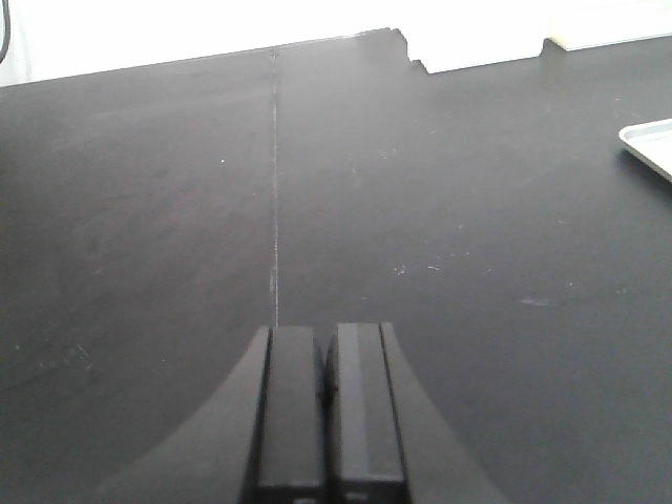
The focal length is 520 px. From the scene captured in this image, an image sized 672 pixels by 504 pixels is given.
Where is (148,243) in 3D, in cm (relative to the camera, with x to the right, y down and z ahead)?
(-13.3, 0.9, 39.3)

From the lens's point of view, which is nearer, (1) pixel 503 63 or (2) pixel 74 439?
(2) pixel 74 439

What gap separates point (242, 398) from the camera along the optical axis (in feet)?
0.281

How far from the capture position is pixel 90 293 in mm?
352

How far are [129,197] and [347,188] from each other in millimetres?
191

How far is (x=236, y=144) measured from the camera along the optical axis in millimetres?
511

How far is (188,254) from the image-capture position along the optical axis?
0.374m

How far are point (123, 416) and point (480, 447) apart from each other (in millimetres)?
177

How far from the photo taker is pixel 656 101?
0.468 meters

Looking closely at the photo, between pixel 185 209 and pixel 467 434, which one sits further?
pixel 185 209

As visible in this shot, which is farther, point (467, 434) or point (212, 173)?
point (212, 173)

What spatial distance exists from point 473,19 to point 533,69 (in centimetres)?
8.6

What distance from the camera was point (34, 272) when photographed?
380 mm

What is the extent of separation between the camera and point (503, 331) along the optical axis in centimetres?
28.2

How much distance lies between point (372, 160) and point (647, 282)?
230mm

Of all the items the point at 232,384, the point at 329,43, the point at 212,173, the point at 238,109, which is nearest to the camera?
the point at 232,384

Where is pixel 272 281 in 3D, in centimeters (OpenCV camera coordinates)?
(-3.4, 3.3, 33.9)

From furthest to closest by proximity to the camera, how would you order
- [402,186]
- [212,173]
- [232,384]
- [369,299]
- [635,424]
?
1. [212,173]
2. [402,186]
3. [369,299]
4. [635,424]
5. [232,384]

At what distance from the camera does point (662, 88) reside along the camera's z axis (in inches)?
19.13

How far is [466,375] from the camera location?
26.3 centimetres

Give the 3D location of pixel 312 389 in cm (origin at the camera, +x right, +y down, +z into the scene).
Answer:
(-0.2, 2.8, 9.2)

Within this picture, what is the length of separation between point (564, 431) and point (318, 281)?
0.160m

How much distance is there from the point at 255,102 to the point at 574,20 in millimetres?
362
